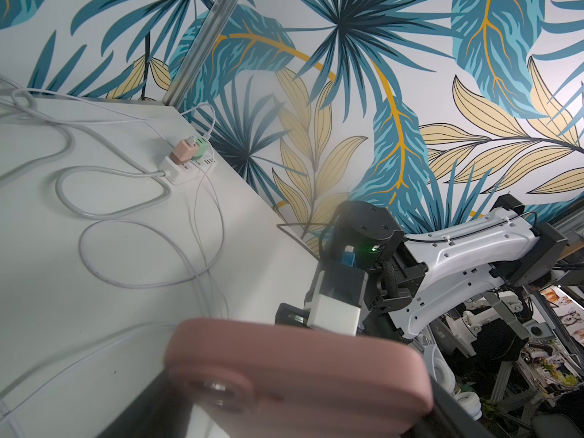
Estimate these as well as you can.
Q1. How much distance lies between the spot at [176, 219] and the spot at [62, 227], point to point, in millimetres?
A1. roughly 167 mm

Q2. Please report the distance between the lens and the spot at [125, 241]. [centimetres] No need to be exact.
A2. Depth: 36 cm.

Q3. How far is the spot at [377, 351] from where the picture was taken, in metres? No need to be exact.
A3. The depth is 0.06 m.

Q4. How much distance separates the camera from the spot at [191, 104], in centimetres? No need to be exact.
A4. Estimated at 77 cm.

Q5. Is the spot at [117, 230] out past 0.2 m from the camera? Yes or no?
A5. yes

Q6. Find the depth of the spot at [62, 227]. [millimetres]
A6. Roughly 315 mm.

